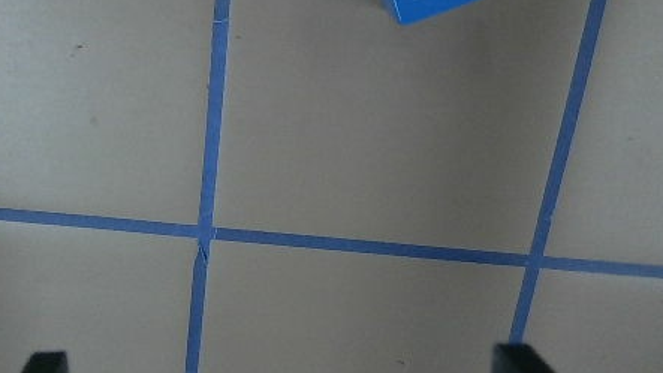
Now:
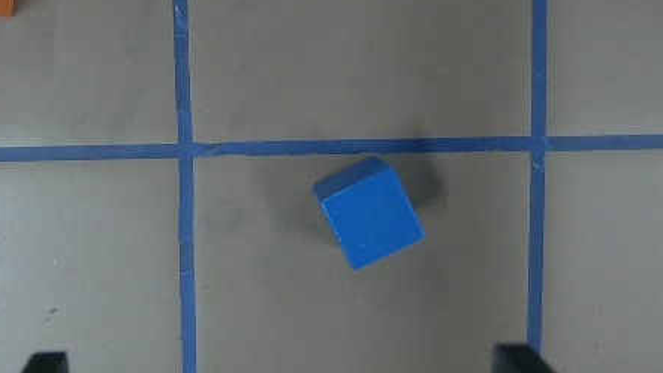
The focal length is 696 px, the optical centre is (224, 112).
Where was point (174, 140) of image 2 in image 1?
out of view
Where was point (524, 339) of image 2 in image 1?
[558, 123]
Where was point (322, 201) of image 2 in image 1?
out of view
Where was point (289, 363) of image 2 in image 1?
[314, 123]
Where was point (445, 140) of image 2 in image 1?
out of view
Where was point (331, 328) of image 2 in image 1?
[362, 93]
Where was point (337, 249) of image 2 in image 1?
[381, 11]
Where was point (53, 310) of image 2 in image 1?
[79, 46]
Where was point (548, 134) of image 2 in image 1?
out of view
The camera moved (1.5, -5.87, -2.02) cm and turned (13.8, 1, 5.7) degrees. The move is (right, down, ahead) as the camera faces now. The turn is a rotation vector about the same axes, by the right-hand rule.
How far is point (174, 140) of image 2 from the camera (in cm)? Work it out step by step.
Same point in image 1: out of view, so can't triangulate
Depth by eye ≈ 47.2 cm
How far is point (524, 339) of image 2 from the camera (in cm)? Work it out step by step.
Same point in image 1: (558, 123)
Lens distortion: small
Without the rotation = (558, 123) rotated by (-13.8, -1, -5.7) degrees = (560, 260)
Parallax in y = 260 − 339 = -79 px
Pixels from centre = 260 − 112 = 148 px
Depth = (focal length × move down − pixels from centre × move ahead) ÷ parallax = (696 × (-5.87) − 148 × (-2.02)) ÷ (-79) = (-4085.52 − (-298.96)) ÷ (-79) = -3786.56 ÷ (-79) = 47.9 cm
